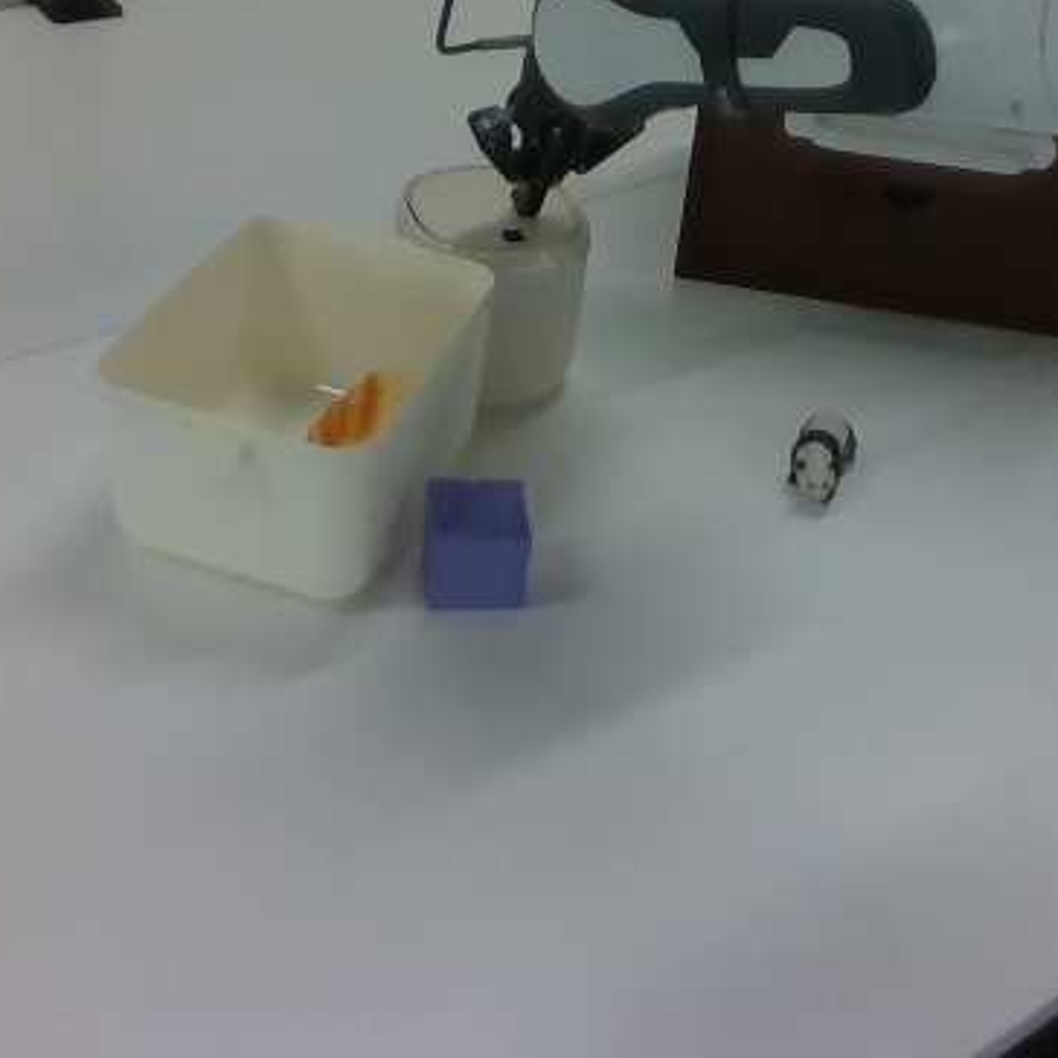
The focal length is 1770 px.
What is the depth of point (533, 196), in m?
1.227
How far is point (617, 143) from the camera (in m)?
1.209
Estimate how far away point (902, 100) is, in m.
0.813
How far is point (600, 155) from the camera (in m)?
1.213
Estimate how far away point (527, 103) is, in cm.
114.0
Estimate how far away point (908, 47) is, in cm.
79.6
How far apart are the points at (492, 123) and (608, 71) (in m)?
0.248
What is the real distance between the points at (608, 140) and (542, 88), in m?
0.097
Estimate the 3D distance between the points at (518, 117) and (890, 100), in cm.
38.0
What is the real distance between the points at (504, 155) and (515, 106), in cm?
3.7
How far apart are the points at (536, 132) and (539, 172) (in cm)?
4.5
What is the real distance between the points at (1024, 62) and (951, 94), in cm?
4.0
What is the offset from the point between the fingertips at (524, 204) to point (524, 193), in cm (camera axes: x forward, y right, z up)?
-2.3, 0.1, 0.6
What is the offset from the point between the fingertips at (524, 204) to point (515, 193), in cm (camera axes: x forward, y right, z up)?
-2.3, -0.6, 0.6
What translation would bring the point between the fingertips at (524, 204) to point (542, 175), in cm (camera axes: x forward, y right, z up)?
-4.3, 1.3, 1.6
